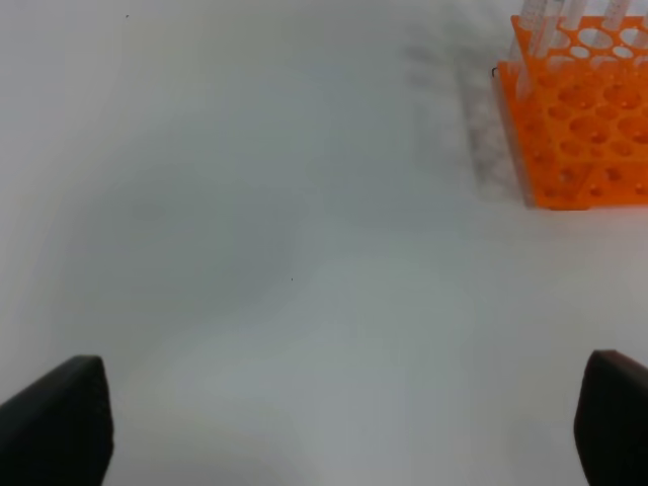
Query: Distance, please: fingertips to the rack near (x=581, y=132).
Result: approximately 34.1 cm
